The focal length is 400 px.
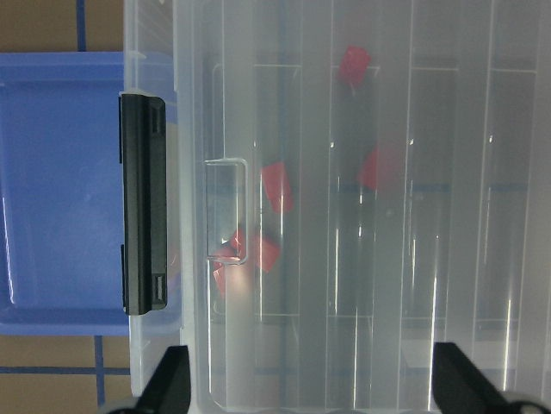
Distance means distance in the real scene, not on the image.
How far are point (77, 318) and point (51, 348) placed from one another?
6.5cm

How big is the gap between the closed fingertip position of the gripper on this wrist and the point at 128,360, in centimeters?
42.8

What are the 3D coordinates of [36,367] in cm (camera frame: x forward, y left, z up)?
(51.6, 31.3, -20.6)

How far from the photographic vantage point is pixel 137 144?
31.1 centimetres

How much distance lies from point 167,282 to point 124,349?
23.4cm

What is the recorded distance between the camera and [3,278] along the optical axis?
49.3 centimetres

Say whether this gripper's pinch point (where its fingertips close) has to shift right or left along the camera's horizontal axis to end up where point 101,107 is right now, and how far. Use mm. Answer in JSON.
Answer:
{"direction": "left", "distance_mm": 222}

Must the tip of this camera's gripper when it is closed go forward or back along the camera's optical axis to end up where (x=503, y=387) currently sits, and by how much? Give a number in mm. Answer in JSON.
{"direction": "forward", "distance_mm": 135}

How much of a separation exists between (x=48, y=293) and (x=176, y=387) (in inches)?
17.89

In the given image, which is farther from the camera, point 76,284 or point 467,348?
point 76,284

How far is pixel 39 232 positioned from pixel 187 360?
438mm

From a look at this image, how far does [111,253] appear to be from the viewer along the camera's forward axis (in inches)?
19.42

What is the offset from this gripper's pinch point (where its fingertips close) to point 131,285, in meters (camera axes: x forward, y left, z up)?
(0.162, 0.131, -0.005)

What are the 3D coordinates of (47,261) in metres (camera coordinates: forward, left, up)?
(0.496, 0.286, -0.066)

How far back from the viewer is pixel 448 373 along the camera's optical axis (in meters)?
0.131

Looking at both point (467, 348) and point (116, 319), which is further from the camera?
point (116, 319)

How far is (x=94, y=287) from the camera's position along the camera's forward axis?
499 mm

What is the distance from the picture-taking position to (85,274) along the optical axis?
0.498 metres

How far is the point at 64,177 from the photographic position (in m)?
0.484

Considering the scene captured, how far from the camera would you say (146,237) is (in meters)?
0.324

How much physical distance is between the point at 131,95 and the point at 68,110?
0.220 metres

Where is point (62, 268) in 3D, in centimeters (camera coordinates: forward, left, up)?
(49.7, 26.8, -7.5)

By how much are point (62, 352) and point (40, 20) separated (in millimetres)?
407

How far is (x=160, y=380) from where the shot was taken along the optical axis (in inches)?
4.72
